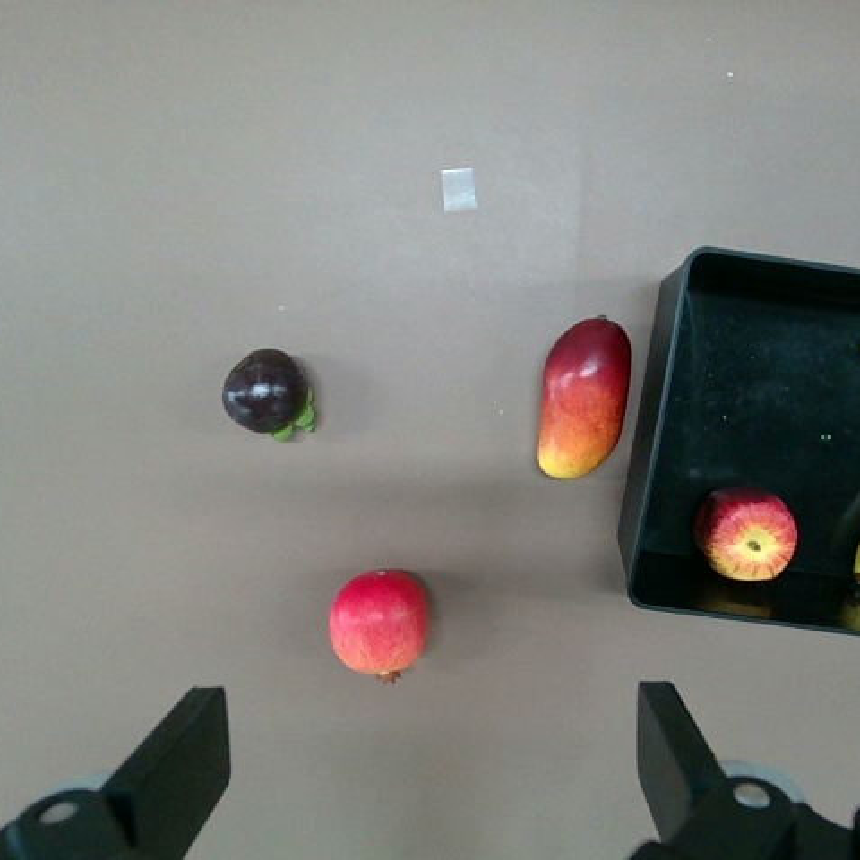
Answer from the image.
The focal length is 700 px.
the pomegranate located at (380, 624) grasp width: 7.5 cm
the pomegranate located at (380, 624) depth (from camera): 51.1 cm
